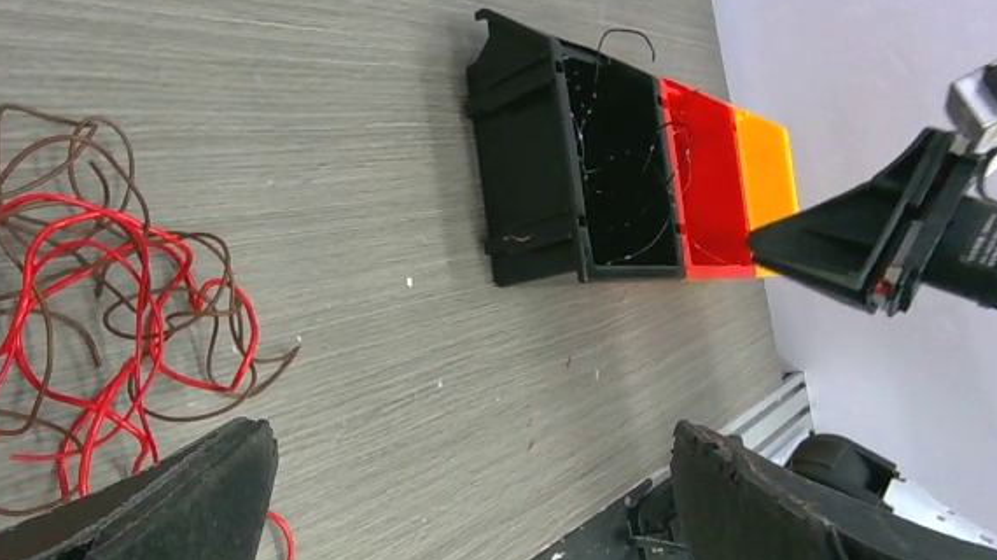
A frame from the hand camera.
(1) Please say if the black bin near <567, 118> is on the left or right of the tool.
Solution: right
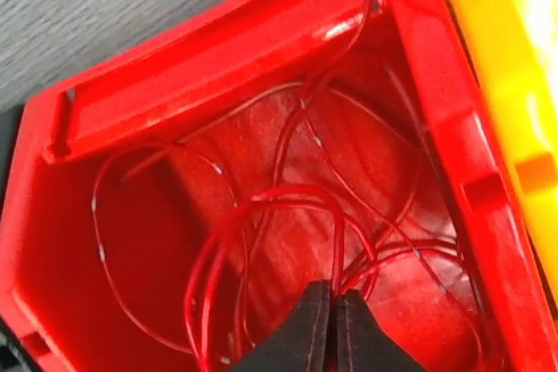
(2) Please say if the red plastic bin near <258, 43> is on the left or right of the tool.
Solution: left
